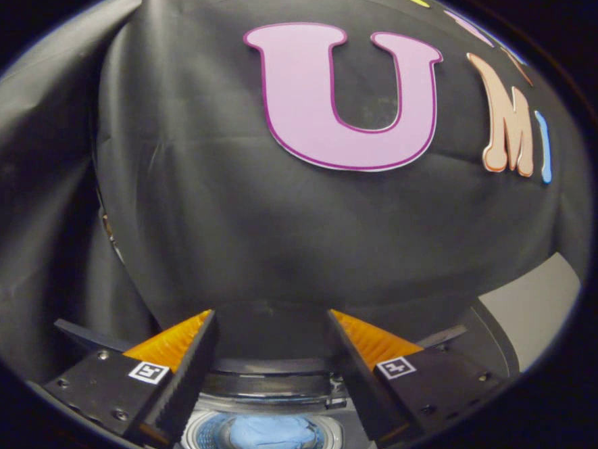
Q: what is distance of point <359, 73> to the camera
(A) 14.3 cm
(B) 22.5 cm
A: (B)
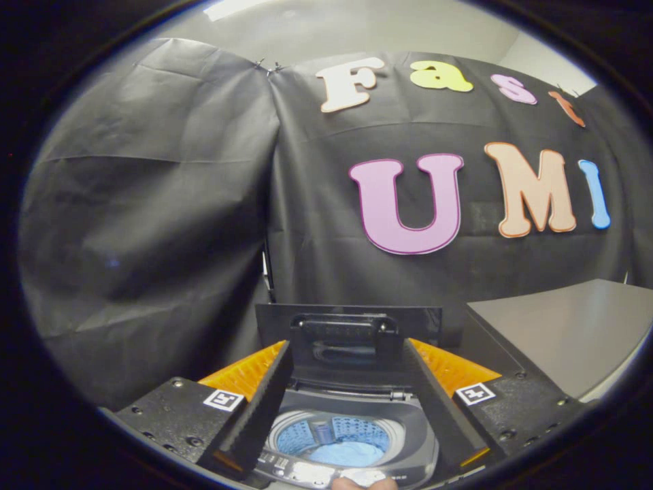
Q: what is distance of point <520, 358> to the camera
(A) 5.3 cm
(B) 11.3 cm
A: (B)
